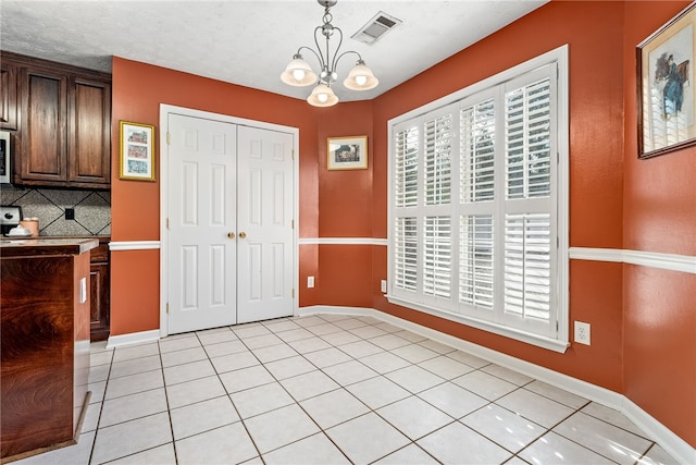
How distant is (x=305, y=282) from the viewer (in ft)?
12.8

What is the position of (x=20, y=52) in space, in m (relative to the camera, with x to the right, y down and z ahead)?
(-2.93, -1.61, 2.85)

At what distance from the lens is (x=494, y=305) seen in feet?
8.06

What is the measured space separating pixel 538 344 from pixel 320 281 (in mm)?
2441

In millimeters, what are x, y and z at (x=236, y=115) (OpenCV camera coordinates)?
(-1212, -1265, 3467)

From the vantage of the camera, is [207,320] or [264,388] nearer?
[264,388]

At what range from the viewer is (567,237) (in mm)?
2043

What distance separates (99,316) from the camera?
9.62 feet

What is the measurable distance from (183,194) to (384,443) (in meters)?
2.81

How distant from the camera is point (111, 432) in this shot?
162 cm

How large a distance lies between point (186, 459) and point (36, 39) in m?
3.43

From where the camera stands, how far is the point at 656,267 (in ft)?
5.36

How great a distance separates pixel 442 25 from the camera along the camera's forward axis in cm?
244

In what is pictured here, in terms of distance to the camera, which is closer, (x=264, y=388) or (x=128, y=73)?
(x=264, y=388)

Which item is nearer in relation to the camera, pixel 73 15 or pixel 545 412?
pixel 545 412

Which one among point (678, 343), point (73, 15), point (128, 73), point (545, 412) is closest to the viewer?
point (678, 343)

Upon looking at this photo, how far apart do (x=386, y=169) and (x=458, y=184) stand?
1050 mm

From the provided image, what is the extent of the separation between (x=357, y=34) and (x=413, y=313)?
2.58 m

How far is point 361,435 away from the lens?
161 centimetres

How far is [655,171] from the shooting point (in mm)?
1634

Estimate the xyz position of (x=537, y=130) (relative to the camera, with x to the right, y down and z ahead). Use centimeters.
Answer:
(131, -70, 219)

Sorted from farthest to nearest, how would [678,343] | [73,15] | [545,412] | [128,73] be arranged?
[128,73]
[73,15]
[545,412]
[678,343]

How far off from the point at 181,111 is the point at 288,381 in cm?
273
